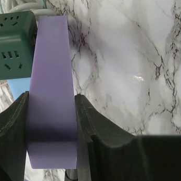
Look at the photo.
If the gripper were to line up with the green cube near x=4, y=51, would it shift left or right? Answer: left
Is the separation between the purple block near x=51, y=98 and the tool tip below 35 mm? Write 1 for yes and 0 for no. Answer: 1
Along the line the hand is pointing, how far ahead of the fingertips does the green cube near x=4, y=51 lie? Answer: 2.4 in
